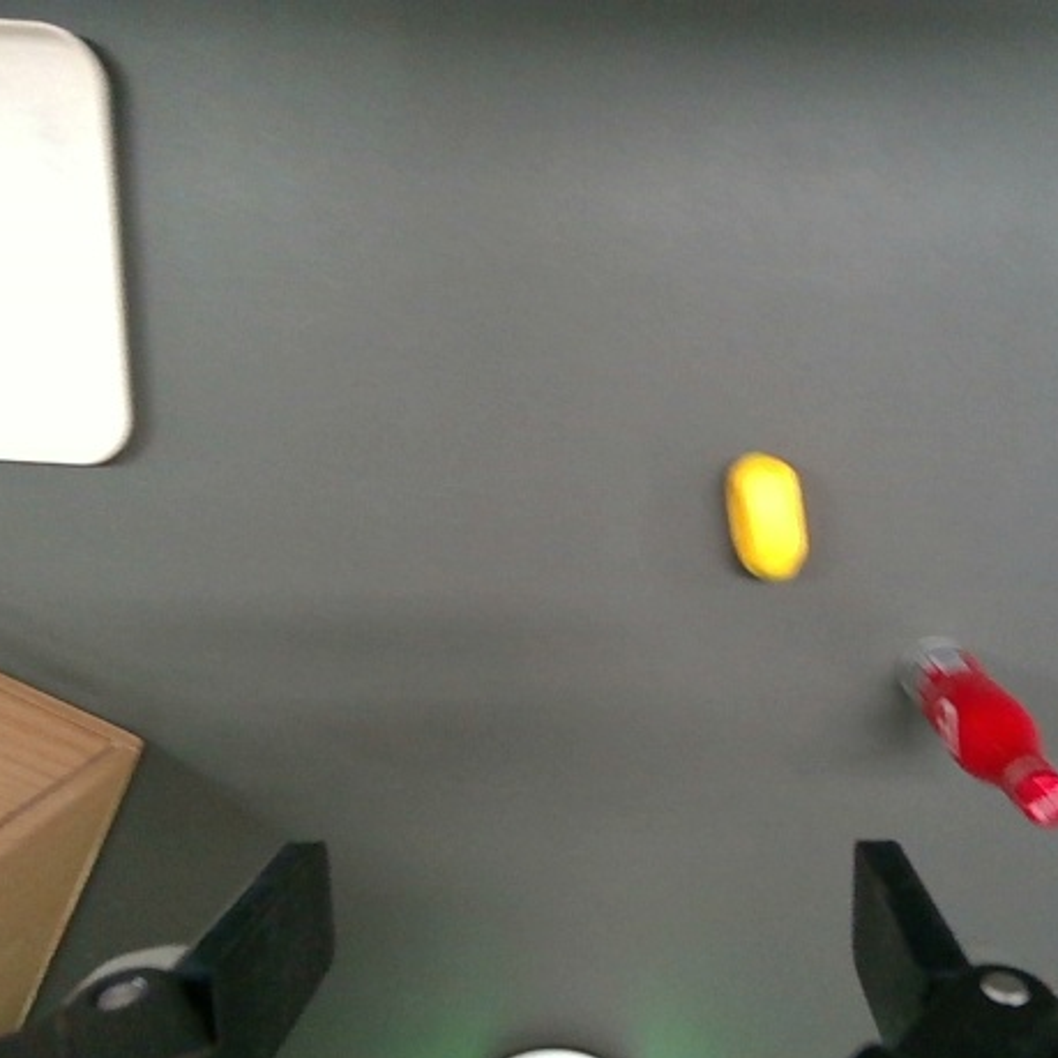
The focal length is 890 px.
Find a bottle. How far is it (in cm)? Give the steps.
Position in the image: (987, 731)
Edges: (961, 765), (1019, 706)
Apparent span = √((1019 - 961)² + (765 - 706)²) = 83 px
True span ≈ 5.0 cm
Depth = focal length × true span / apparent span = 890 × 5.0 / 83 = 53.6 cm
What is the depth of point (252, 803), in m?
0.654
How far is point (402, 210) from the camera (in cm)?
56.1
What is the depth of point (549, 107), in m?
0.548
